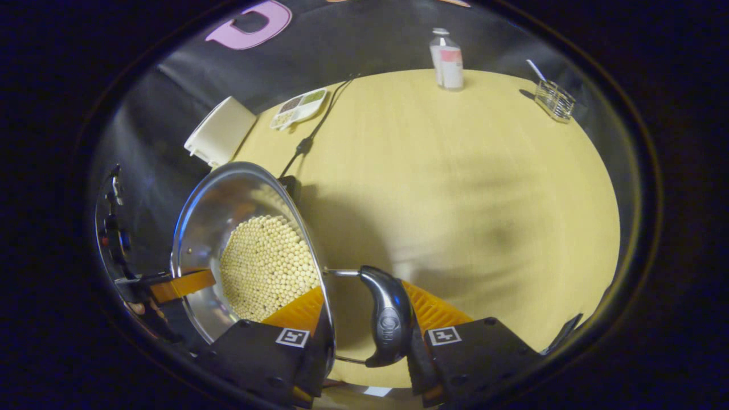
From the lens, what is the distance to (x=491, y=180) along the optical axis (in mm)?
216

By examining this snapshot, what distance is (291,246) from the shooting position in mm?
181

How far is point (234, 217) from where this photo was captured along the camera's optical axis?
0.202 metres

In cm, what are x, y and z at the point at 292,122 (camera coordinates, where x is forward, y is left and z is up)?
(38.1, 17.8, 24.5)

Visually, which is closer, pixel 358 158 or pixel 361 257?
pixel 361 257

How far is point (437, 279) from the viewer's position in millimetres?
195

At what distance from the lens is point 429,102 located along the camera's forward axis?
0.304 m

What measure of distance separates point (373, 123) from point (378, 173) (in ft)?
0.446

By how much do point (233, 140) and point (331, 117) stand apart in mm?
318

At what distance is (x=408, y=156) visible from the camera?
0.271m

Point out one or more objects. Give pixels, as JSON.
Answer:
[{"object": "wire holder", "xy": [555, 99]}, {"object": "small bottle", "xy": [447, 60]}]

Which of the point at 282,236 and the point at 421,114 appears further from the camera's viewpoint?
the point at 421,114

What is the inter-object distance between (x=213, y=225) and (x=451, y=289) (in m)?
0.324

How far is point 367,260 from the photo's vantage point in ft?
0.757

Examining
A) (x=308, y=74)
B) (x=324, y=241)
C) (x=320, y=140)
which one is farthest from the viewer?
(x=308, y=74)

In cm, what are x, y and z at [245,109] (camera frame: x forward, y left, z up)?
(42.4, 39.5, 38.0)

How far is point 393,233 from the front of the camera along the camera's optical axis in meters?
0.234

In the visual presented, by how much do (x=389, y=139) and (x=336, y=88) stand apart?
32.1 centimetres
